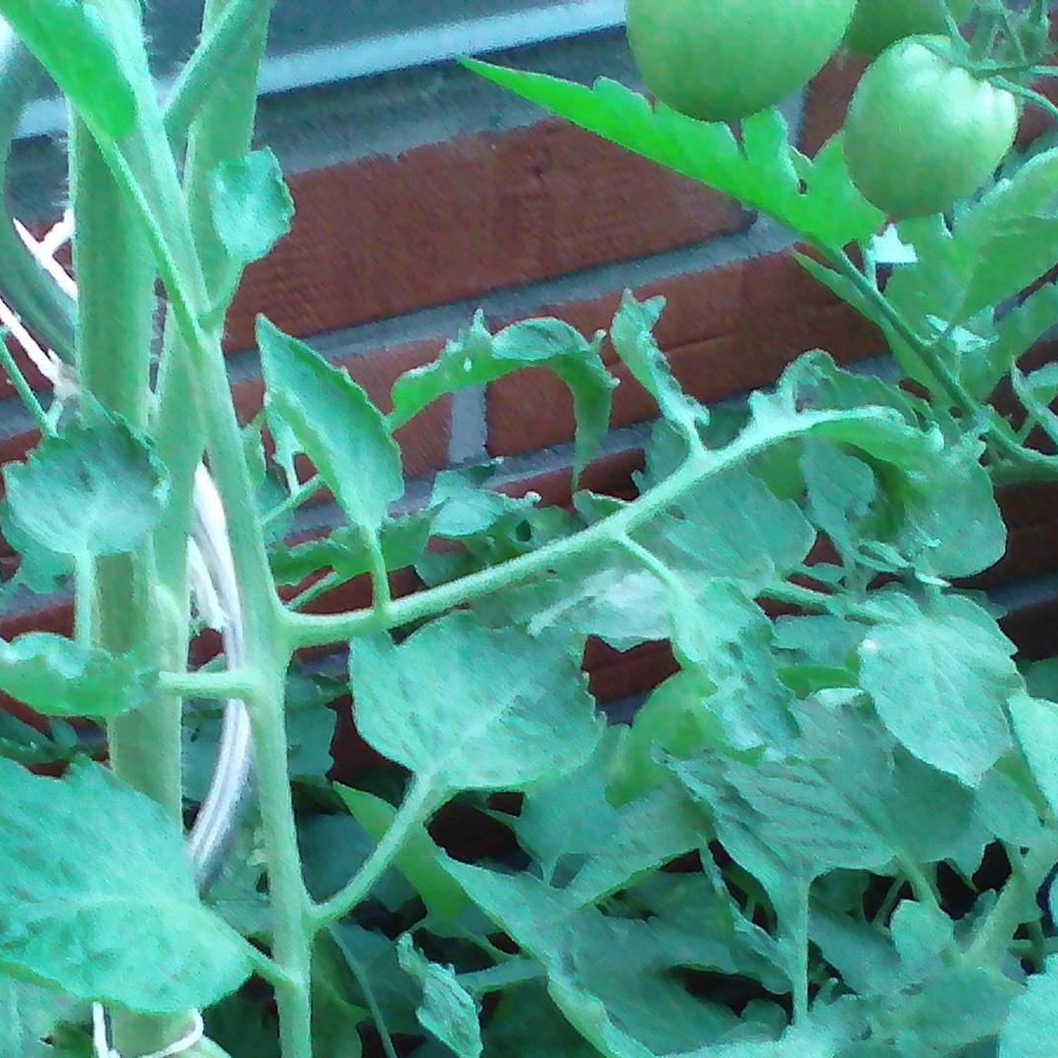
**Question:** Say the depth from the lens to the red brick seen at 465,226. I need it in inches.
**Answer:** About 35.0 in.

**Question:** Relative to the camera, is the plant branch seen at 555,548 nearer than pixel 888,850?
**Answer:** yep

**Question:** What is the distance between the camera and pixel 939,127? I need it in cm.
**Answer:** Around 46.1 cm.

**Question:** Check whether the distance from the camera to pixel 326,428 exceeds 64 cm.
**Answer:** nope

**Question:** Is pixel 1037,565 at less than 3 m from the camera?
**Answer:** yep

